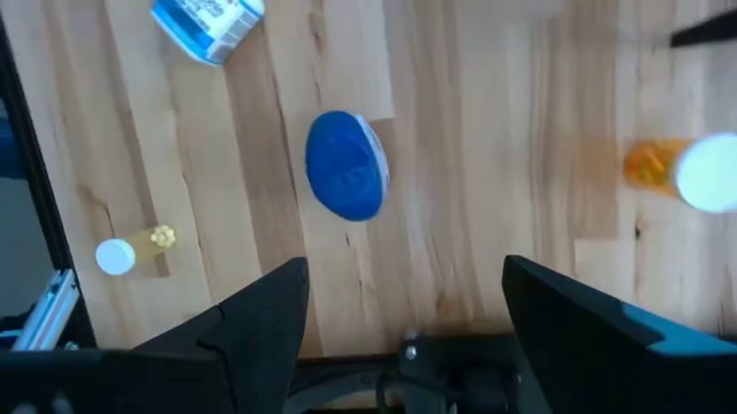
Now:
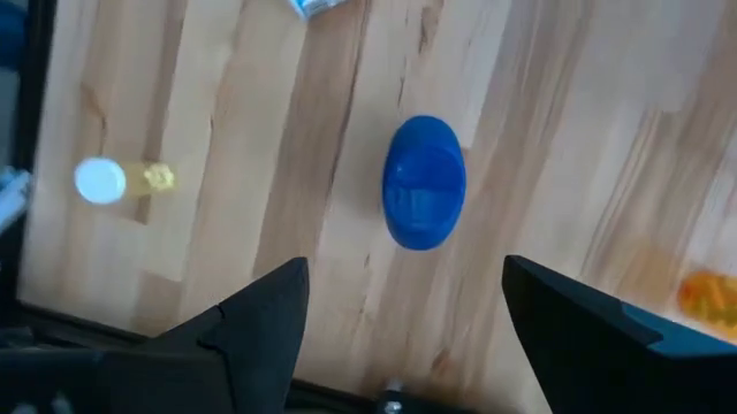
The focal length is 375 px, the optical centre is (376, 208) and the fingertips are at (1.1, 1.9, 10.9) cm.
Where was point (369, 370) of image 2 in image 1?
[387, 330]
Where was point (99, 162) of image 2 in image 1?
[108, 243]
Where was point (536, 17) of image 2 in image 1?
out of view
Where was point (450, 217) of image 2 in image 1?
[372, 184]
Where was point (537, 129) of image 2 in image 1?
[443, 77]
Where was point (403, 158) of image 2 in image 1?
[316, 155]
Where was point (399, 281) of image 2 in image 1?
[380, 246]
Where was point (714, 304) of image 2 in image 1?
[655, 169]
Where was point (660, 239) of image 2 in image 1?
[588, 128]
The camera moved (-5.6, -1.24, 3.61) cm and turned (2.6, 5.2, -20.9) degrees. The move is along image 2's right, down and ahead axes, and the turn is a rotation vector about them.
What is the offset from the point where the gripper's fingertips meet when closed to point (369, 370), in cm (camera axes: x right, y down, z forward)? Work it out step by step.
Same point in image 1: (387, 330)
Lens distortion: small
Without the rotation = (387, 330) rotated by (-2.6, -5.2, 20.9) degrees = (305, 339)
Disparity in x = 305 - 369 = -64 px
Pixels from centre = 305 - 376 = -71 px
Depth = (focal length · move right - pixels from centre · move ahead) / disparity = (375 · (-5.6) - (-71) · 3.61) / (-64) = (-2100 - (-256.31)) / (-64) = -1843.69 / (-64) = 28.8 cm
Right of the camera ≈ -0.6 cm
Down from the camera ≈ 12.6 cm
Offset = (right, down, depth) - fingertips = (-0.6, 12.6, 28.8) - (1.1, 1.9, 10.9) = (-1.7, 10.7, 17.9) cm
Between the fingers? no
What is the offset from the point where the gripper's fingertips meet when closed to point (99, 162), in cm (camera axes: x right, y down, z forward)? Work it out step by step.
Same point in image 1: (108, 243)
Lens distortion: small
Without the rotation = (108, 243) rotated by (-2.6, -5.2, 20.9) degrees = (56, 151)
Disparity in x = 56 - 99 = -43 px
Pixels from centre = 56 - 376 = -320 px
Depth = (focal length · move right - pixels from centre · move ahead) / disparity = (375 · (-5.6) - (-320) · 3.61) / (-43) = (-2100 - (-1155.2)) / (-43) = -944.8 / (-43) = 22.0 cm
Right of the camera ≈ -16.5 cm
Down from the camera ≈ -2.7 cm
Offset = (right, down, depth) - fingertips = (-16.5, -2.7, 22.0) - (1.1, 1.9, 10.9) = (-17.6, -4.6, 11.1) cm
Between the fingers? no
